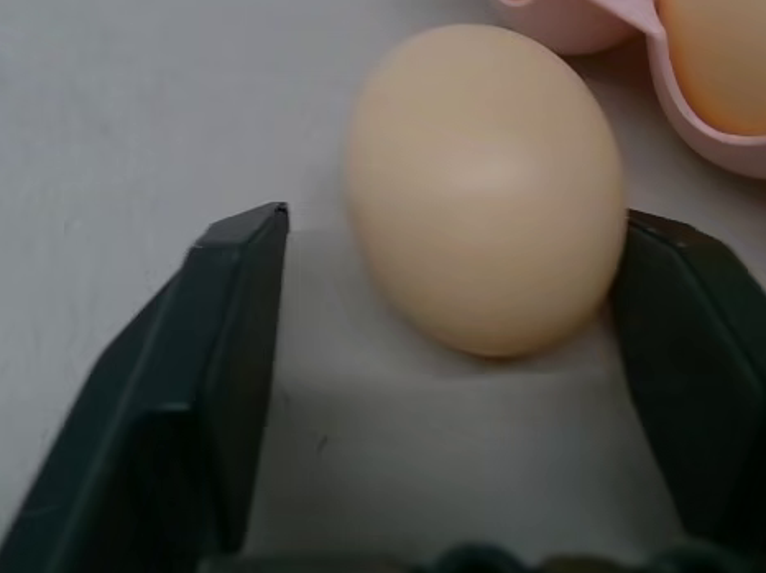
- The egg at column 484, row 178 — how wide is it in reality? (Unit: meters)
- 0.037 meters
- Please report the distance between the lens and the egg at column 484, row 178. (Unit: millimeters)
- About 79 millimeters.
